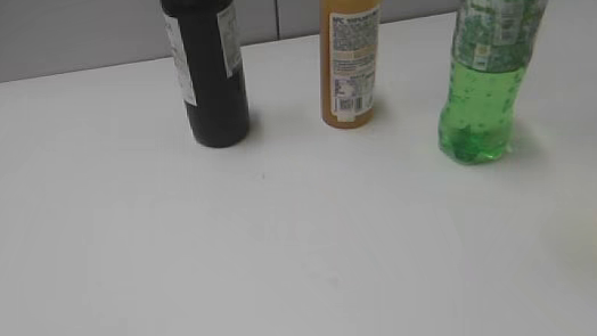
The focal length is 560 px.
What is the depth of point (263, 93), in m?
0.612
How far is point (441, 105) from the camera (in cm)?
56.7
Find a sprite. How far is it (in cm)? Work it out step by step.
Pixel: (487, 74)
Edge pixels: (451, 61), (521, 81)
Apparent size = √((521 − 451)² + (81 − 61)²) = 73 px
Physical size ≈ 5.2 cm
Depth = focal length × physical size ÷ apparent size = 560 × 5.2 ÷ 73 = 39.9 cm
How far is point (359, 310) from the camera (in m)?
0.417
